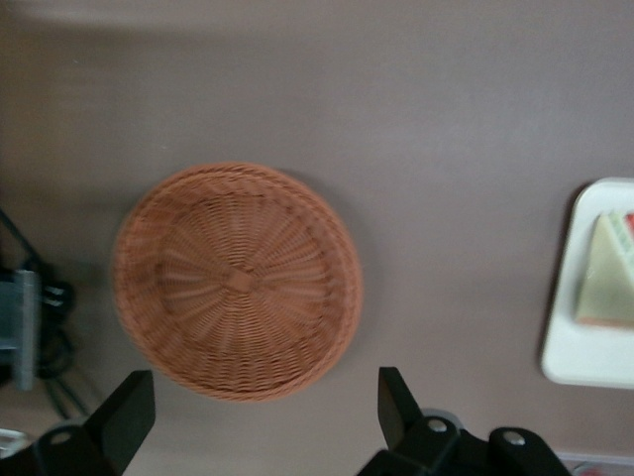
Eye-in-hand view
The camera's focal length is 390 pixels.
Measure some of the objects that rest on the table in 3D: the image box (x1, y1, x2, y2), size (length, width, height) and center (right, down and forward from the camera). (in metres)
1. brown wicker basket: [114, 163, 363, 401]; [0.283, 0.282, 0.056]; [-0.093, 0.055, 0.473] m

